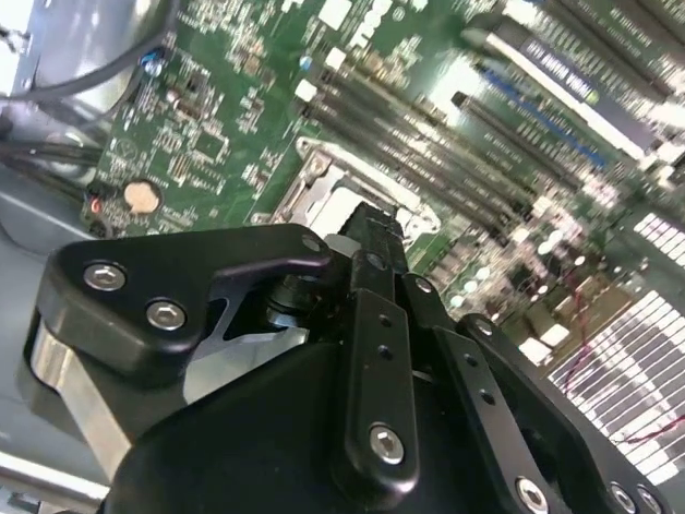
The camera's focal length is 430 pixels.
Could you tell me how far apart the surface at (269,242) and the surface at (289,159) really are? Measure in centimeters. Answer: 15.6 cm
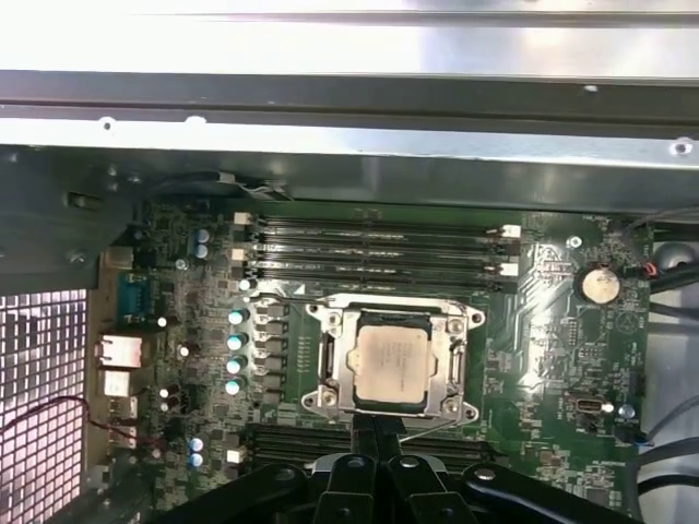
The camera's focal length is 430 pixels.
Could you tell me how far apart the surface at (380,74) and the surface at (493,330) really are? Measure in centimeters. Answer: 18.6 cm
